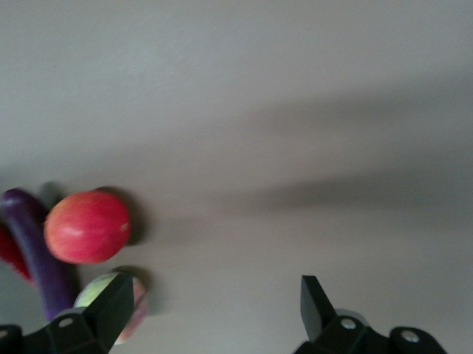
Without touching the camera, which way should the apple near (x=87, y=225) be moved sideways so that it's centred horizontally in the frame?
right
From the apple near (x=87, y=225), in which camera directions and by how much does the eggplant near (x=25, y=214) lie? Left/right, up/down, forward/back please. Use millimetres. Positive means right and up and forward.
[-83, +7, +30]
